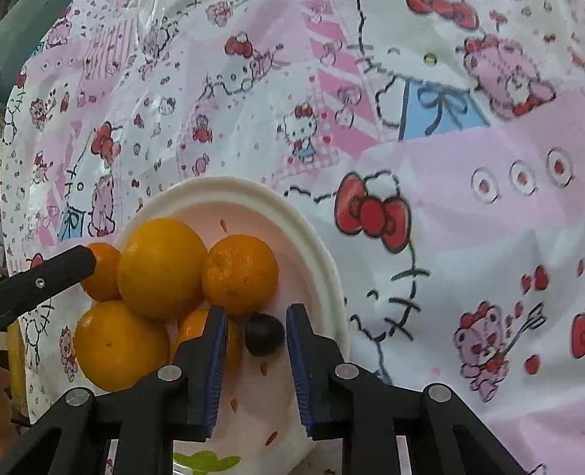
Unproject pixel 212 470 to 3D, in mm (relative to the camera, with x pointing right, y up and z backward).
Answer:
(-41, -133, -135)

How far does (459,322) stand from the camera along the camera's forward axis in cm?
11.9

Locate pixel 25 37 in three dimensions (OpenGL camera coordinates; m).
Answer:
(-0.461, 0.366, -0.305)

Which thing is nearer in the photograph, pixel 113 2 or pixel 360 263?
pixel 360 263

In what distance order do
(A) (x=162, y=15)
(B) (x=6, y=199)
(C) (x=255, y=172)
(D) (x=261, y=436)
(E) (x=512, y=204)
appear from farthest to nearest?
(B) (x=6, y=199), (A) (x=162, y=15), (C) (x=255, y=172), (D) (x=261, y=436), (E) (x=512, y=204)

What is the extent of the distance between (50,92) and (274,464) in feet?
1.692

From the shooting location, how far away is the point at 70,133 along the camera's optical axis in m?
0.299

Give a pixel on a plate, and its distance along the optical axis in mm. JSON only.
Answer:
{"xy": [317, 254], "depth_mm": 144}

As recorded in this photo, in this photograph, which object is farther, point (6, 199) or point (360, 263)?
point (6, 199)

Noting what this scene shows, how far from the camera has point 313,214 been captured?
16.4 centimetres

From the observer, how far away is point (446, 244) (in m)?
0.125

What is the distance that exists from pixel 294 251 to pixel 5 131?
0.481m

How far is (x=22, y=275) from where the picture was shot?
0.106 m

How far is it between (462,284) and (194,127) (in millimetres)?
201

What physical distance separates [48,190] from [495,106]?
0.422m

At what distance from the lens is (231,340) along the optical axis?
0.521ft

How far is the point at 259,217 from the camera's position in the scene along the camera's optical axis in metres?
0.169

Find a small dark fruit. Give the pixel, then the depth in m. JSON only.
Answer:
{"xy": [263, 335], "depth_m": 0.151}

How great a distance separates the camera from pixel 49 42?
296 mm
